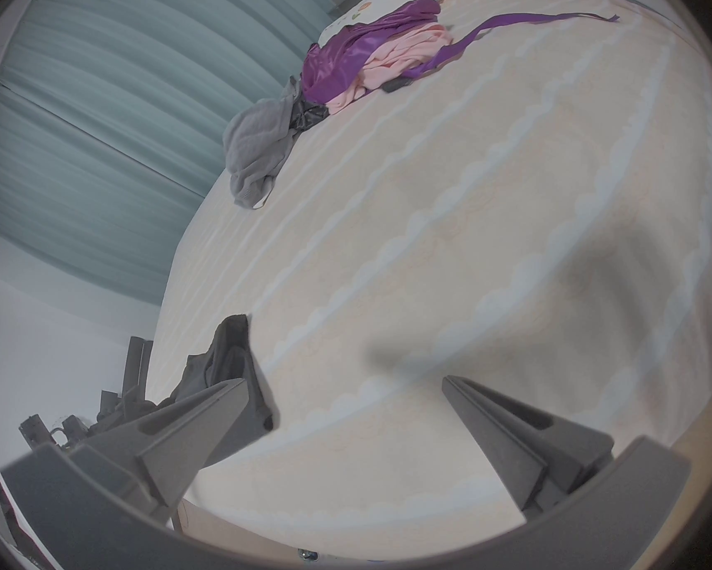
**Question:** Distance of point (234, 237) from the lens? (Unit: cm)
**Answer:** 38.7 cm, roughly.

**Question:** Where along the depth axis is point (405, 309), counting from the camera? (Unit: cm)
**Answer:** Its depth is about 13.7 cm.

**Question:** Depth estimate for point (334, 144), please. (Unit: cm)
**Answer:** Maybe 26.9 cm.

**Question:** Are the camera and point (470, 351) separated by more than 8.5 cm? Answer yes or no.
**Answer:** Yes

